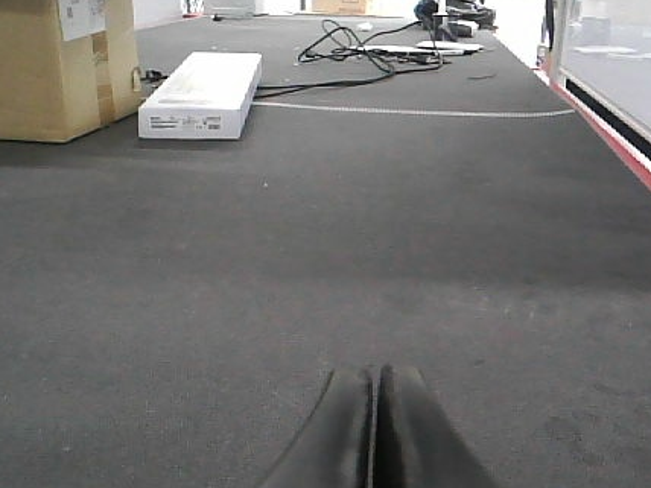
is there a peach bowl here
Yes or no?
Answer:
No
